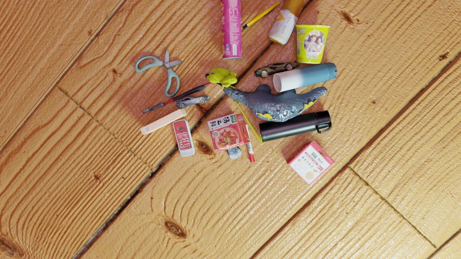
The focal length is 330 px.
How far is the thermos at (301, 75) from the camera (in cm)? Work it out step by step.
Edges: (273, 83), (337, 69)
Actual span across the view ≈ 21.9 cm
Apparent span = √((337 − 273)² + (83 − 69)²) = 66 px
Distance = focal length × actual span / apparent span = 330 × 21.9 / 66 = 109.5 cm
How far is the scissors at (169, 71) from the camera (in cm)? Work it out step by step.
Edges: (139, 59), (177, 91)
Actual span across the view ≈ 17.9 cm
Apparent span = √((177 − 139)² + (91 − 59)²) = 50 px
Distance = focal length × actual span / apparent span = 330 × 17.9 / 50 = 118.1 cm
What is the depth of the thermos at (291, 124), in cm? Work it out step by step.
Edges: (260, 131), (331, 120)
Actual span across the view ≈ 25.0 cm
Apparent span = √((331 − 260)² + (131 − 120)²) = 72 px
Distance = focal length × actual span / apparent span = 330 × 25.0 / 72 = 114.6 cm
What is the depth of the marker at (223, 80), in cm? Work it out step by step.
Edges: (206, 77), (237, 78)
Actual span across the view ≈ 11.0 cm
Apparent span = √((237 − 206)² + (78 − 77)²) = 31 px
Distance = focal length × actual span / apparent span = 330 × 11.0 / 31 = 117.1 cm
